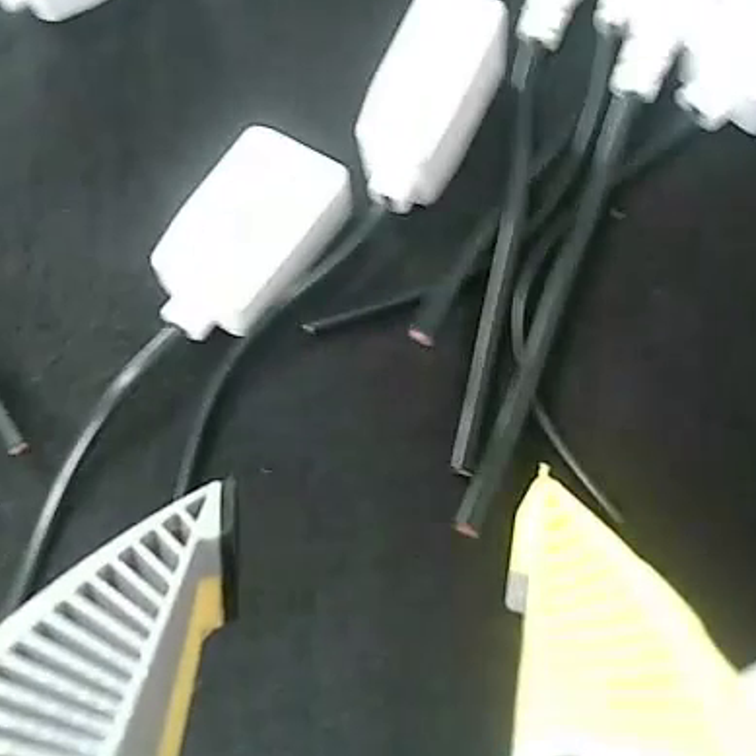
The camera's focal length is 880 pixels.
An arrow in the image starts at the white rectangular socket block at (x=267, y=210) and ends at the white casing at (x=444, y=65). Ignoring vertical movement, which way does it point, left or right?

right

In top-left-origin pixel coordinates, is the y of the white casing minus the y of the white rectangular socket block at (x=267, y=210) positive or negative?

negative

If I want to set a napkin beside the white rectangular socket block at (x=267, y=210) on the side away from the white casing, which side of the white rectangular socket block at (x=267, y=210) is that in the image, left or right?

left

